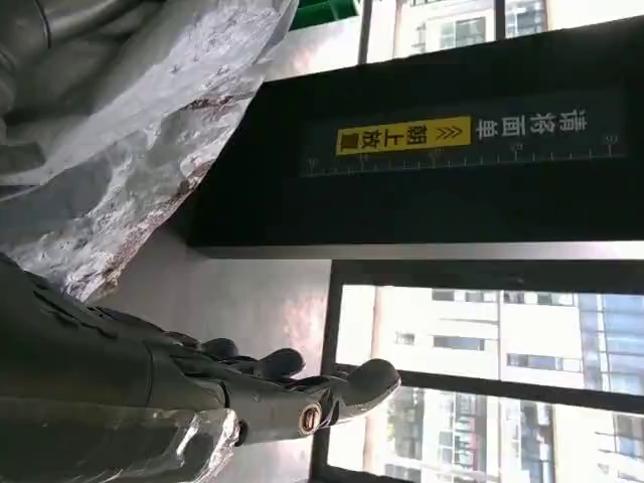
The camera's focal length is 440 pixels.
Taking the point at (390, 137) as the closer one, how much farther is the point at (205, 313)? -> Around 60 millimeters.
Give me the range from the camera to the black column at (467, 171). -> Around 291 millimeters.
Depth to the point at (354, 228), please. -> Around 307 millimeters.
